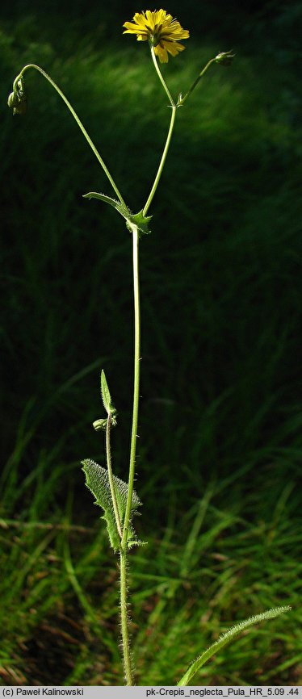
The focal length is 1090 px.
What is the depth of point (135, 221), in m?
0.247
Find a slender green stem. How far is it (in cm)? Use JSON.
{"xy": [133, 460], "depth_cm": 24.4}
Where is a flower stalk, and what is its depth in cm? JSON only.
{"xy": [95, 475], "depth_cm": 27.1}
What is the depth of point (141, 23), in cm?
24.8
